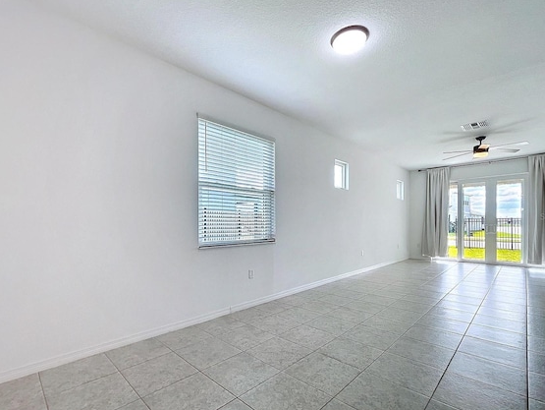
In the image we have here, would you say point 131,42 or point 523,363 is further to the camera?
point 131,42

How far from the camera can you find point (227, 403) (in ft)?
5.00

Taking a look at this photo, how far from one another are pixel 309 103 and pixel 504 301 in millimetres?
3792

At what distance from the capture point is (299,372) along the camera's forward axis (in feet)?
6.14

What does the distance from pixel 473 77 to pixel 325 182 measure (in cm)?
235

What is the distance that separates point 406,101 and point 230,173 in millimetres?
2513

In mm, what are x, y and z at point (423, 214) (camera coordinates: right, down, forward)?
(4453, 311, 7910)

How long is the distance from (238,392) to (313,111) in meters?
3.53

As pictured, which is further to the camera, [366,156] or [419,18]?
[366,156]

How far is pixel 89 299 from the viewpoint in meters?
2.10

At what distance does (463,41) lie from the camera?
2431 millimetres

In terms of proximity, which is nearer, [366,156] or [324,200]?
[324,200]

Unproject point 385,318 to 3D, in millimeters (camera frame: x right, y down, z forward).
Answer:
(1285, 1298, 2989)

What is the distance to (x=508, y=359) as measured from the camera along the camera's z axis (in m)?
2.09

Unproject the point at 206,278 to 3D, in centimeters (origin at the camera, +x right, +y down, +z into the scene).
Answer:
(-75, 84, 289)

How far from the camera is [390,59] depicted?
266 cm

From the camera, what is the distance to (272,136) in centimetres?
376

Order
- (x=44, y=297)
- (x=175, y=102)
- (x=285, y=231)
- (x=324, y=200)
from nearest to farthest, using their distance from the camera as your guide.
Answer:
(x=44, y=297), (x=175, y=102), (x=285, y=231), (x=324, y=200)

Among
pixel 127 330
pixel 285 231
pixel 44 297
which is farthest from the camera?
pixel 285 231

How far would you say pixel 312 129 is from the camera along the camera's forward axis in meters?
4.52

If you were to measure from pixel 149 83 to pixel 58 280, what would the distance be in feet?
6.33

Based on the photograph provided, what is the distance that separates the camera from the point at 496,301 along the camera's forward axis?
365 centimetres

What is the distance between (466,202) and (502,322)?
5371 mm
